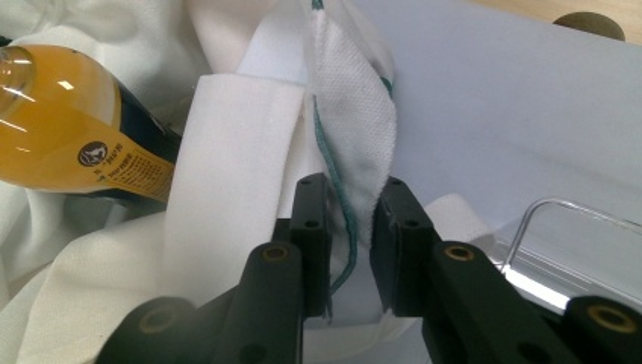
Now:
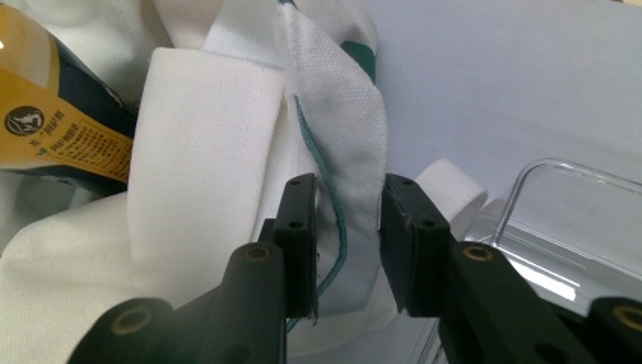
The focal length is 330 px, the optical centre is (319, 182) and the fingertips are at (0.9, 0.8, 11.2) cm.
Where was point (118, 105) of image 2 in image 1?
[162, 133]
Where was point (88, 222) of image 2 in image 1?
[129, 235]
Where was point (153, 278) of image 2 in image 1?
[180, 282]
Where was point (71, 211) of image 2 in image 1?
[115, 227]
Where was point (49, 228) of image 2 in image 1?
[95, 240]
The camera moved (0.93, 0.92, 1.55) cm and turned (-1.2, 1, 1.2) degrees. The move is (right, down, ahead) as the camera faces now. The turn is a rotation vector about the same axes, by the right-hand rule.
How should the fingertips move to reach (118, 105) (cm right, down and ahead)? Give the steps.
In image 1: (162, 133)
Lens distortion: small
With the camera's turn undone = (162, 133) rotated by (1.2, -1, -1.2) degrees = (153, 129)
Disparity in x = 153 - 118 = 35 px
Pixels from centre = 153 - 319 = -166 px
Depth = (focal length * move right - pixels from centre * move ahead) / disparity = (330 * 0.93 - (-166) * 1.55) / 35 = (306.9 - (-257.3)) / 35 = 564.2 / 35 = 16.1 cm
Right of the camera = (x - centre x) * depth / focal length = (118 - 319) * 16.1 / 330 = -9.8 cm
Down from the camera = (y - centre y) * depth / focal length = (105 - 182) * 16.1 / 330 = -3.8 cm
Offset = (right, down, depth) - fingertips = (-9.8, -3.8, 16.1) - (0.9, 0.8, 11.2) = (-10.7, -4.6, 4.9) cm
If I closed now, would that point be between the fingertips? no
